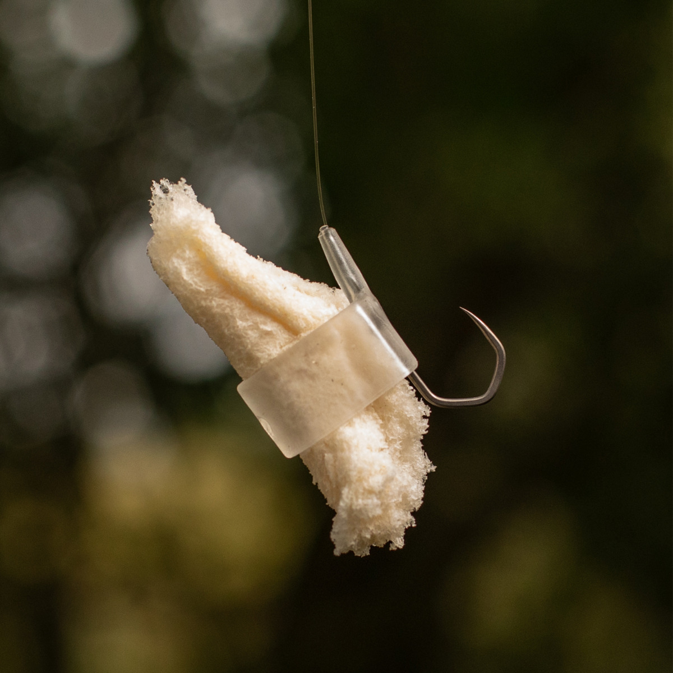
1. Say how far the white bread piece @ 268,326 is from the steel hook @ 493,380. Report lengths in cm.
Approx. 2.1 cm.
2. Along the viewing direction, how far away is the white bread piece @ 268,326? Report lengths in cm.
Approx. 7.9 cm.
3. what is distance of the steel hook @ 493,380 to the camera
Report lengths in cm.
Approx. 8.4 cm.
4. Length of the straight line joining the surface at 289,315 and the clear plastic band @ 328,377? Report lengths in cm.
Approx. 0.7 cm.
5. Report the depth value at the clear plastic band @ 328,377. Report lengths in cm.
Approx. 7.6 cm.
6. What's the spatial distance between the surface at 250,320 and the surface at 402,361? Report lengths in cm.
Approx. 1.3 cm.
